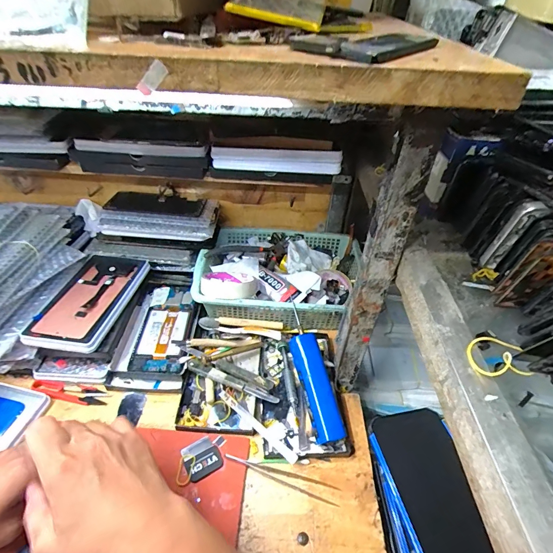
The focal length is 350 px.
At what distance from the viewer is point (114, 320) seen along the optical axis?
0.487 m

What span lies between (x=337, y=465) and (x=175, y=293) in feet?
1.117

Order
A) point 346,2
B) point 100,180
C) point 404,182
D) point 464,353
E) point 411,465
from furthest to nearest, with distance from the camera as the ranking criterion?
1. point 100,180
2. point 411,465
3. point 346,2
4. point 404,182
5. point 464,353

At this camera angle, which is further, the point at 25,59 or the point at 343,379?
the point at 343,379

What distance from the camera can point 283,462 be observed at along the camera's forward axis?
404 millimetres

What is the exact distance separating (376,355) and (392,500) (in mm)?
268

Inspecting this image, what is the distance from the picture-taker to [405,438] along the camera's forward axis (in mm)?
430

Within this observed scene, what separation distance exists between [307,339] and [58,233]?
38.3cm

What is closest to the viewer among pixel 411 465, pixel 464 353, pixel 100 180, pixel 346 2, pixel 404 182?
pixel 464 353

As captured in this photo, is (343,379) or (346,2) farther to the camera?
(343,379)

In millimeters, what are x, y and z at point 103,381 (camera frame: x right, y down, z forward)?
(-229, 139, 459)

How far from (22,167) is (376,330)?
63.3 centimetres

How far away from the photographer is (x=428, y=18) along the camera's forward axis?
39.8 centimetres

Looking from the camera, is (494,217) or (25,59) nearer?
(25,59)

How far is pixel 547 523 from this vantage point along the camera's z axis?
17.7cm

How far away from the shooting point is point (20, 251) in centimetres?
44.3

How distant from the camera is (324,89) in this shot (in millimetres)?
187

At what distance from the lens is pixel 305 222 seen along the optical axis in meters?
0.633

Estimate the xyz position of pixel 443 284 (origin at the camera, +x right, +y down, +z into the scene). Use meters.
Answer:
(0.149, 0.007, 0.310)

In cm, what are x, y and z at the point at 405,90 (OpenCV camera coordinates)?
(6.9, -10.0, 18.7)

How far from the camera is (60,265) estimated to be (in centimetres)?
48.9

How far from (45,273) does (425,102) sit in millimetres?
492

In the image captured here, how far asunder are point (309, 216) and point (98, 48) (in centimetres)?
46.6
